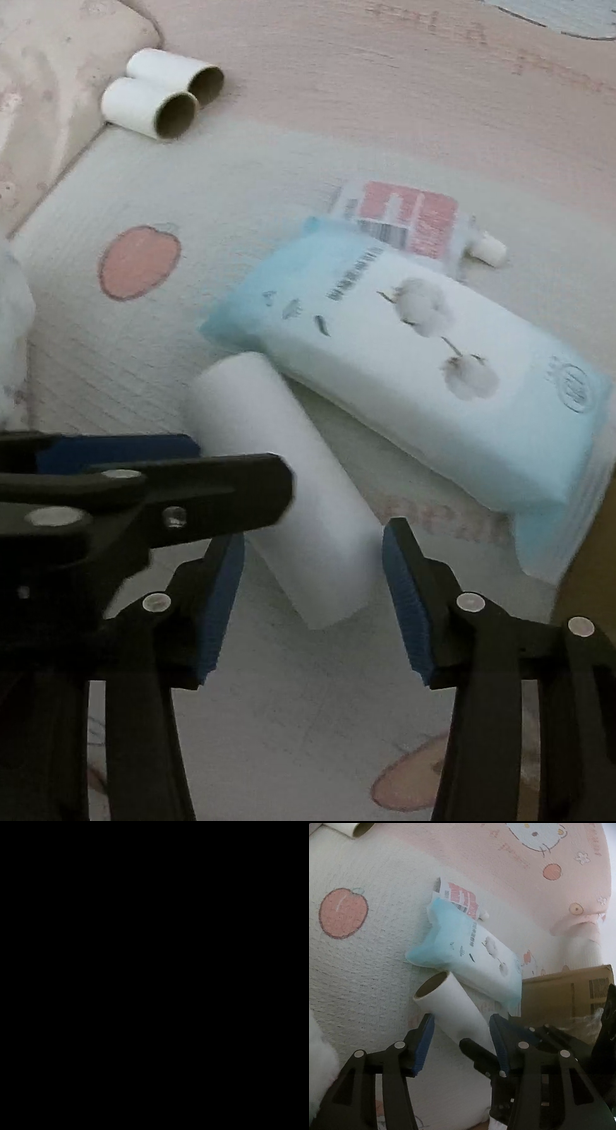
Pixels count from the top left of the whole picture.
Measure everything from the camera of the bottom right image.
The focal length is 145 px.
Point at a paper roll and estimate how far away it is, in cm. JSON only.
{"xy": [455, 1009], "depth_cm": 12.0}
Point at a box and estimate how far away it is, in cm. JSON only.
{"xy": [566, 995], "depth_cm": 18.8}
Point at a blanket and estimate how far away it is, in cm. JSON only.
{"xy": [356, 969], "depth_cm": 9.6}
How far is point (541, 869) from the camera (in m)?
0.24
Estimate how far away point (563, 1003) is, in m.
0.19
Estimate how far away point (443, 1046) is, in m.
0.15
